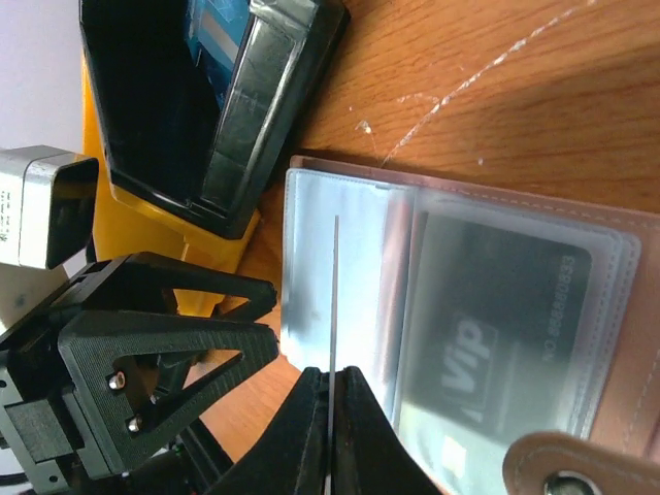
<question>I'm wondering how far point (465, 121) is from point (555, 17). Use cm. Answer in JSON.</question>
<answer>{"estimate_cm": 3.3}</answer>
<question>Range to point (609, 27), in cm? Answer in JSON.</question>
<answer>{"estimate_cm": 8.9}</answer>
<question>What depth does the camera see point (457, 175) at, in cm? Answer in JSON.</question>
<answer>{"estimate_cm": 12.6}</answer>
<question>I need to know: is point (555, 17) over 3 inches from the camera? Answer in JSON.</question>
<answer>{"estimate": true}</answer>
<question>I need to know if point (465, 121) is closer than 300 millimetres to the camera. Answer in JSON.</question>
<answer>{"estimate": true}</answer>
